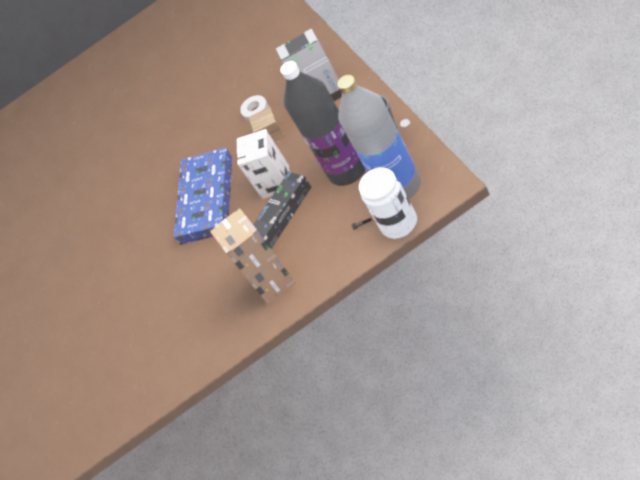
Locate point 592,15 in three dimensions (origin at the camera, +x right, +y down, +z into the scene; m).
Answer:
(0.914, -0.753, 3.393)

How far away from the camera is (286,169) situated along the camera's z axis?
7.046 ft

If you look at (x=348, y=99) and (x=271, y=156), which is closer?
(x=348, y=99)

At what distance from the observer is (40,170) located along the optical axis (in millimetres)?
2489

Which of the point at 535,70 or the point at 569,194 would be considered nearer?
the point at 569,194

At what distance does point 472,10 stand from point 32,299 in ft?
6.740

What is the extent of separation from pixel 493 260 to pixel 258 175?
1.127m

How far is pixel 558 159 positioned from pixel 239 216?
60.04 inches

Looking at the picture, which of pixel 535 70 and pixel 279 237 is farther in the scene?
pixel 535 70

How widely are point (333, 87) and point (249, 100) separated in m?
0.220

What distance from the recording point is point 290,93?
1.898 metres

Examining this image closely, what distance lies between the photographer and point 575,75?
327.5 centimetres

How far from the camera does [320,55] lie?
6.993 feet

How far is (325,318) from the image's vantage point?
10.191 feet

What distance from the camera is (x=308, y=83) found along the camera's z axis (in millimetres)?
1893

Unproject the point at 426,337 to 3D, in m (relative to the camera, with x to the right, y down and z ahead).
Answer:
(0.309, 0.282, 2.932)

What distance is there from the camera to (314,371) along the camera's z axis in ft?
9.883
